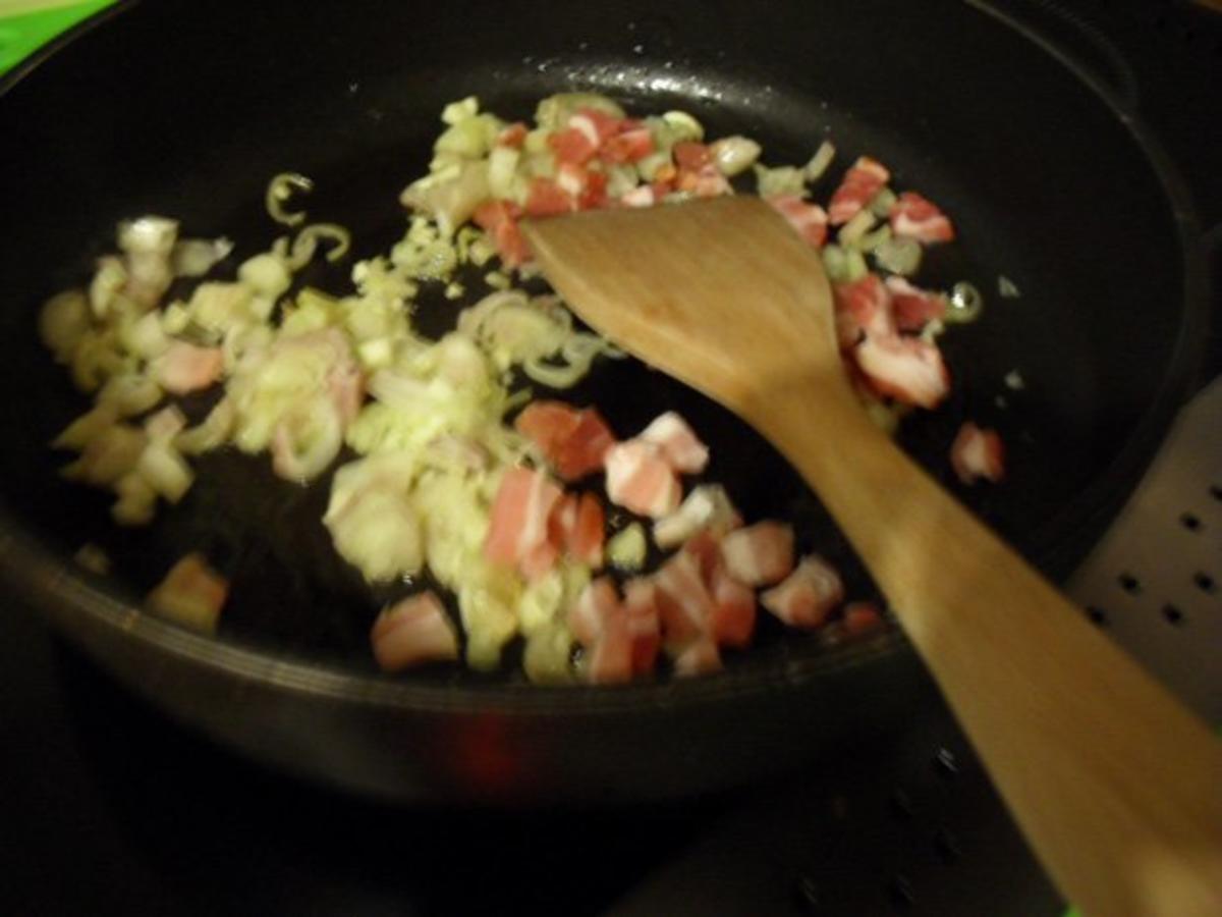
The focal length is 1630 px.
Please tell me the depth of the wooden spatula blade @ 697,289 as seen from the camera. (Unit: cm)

The camera is 30.3cm from the wooden spatula blade @ 697,289.

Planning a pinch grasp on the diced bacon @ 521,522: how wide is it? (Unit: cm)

Approximately 1.0cm.

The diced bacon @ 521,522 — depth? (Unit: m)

Close to 0.287m.

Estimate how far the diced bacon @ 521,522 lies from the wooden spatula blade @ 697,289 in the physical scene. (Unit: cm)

Around 5.5cm, point to point.

